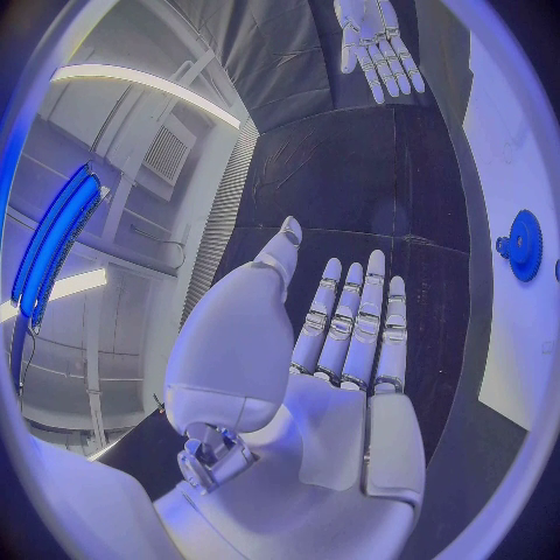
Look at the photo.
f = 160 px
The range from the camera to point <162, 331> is 1.29 meters.
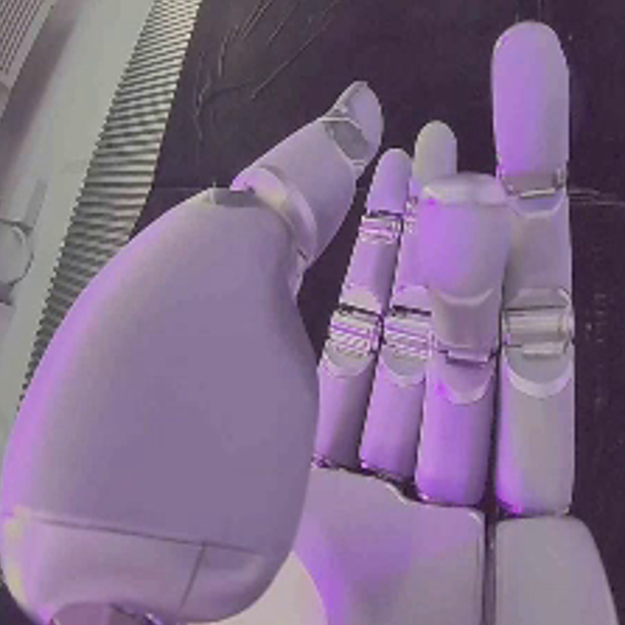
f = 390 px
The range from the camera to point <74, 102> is 1.36 meters.
